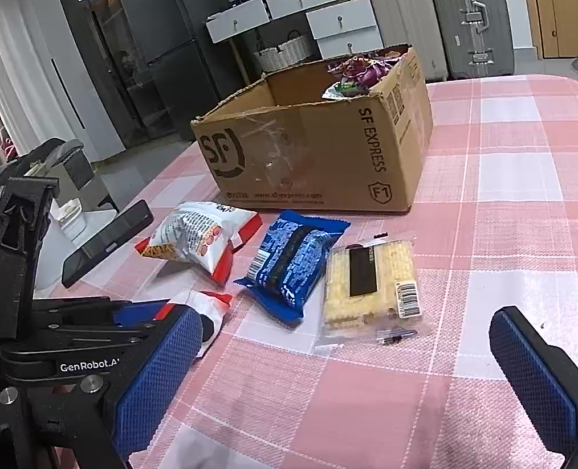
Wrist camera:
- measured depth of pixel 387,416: 158 mm
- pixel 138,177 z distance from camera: 2381 mm
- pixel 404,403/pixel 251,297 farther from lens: pixel 251,297
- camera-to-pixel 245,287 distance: 280 mm
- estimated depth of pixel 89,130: 2971 mm
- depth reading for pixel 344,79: 331 mm
